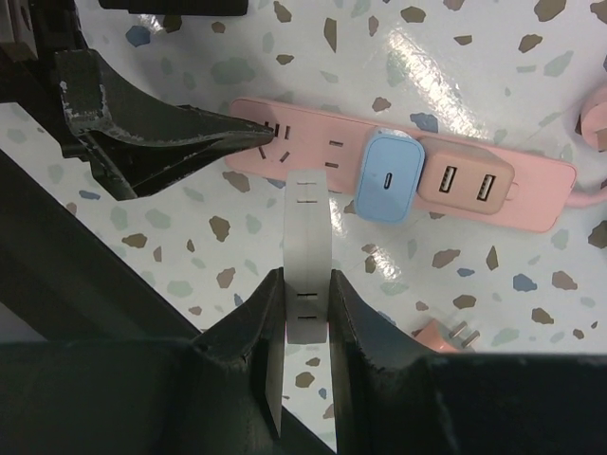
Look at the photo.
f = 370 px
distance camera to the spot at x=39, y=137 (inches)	10.3
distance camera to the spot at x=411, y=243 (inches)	10.3
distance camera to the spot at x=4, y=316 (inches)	12.5
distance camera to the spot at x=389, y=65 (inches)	8.7
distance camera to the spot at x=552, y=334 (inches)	10.8
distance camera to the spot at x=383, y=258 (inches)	10.5
